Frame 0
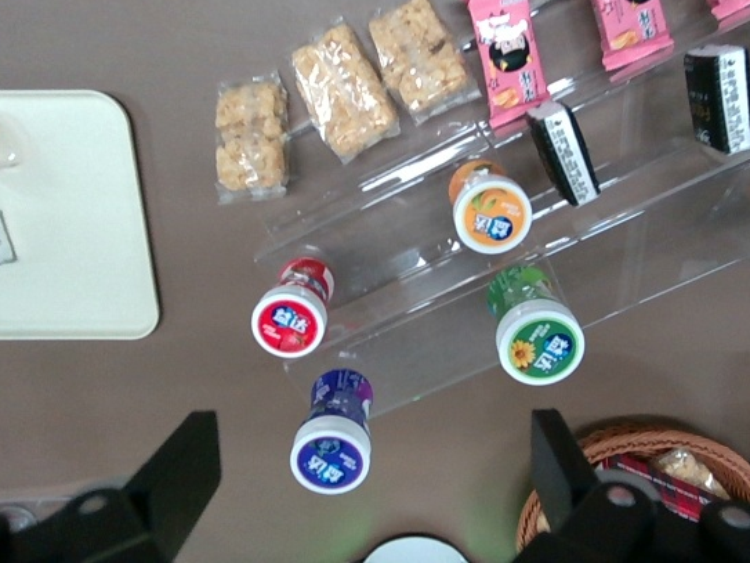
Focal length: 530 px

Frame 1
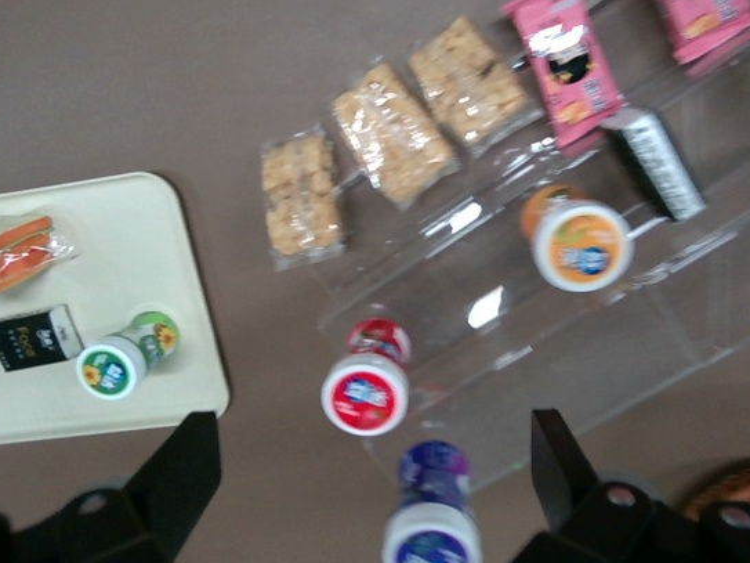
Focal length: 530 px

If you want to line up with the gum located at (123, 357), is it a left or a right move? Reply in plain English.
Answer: Confirmed: left.
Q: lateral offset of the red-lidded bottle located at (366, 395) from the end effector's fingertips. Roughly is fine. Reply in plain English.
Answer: Something like 0.02 m left.
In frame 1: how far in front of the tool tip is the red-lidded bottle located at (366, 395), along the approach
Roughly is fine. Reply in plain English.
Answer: Estimated 0.19 m.
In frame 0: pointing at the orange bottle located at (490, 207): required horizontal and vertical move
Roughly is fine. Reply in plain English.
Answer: Approximately 0.06 m right and 0.04 m up.
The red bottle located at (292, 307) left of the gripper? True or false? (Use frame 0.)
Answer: true
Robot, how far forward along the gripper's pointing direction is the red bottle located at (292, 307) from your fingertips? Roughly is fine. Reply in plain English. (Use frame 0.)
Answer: Roughly 0.24 m.
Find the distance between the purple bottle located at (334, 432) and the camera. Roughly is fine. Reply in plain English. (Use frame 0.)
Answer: 0.36 m, roughly.
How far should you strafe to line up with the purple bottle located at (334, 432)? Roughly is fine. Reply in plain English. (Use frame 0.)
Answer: Estimate: 0.04 m left.
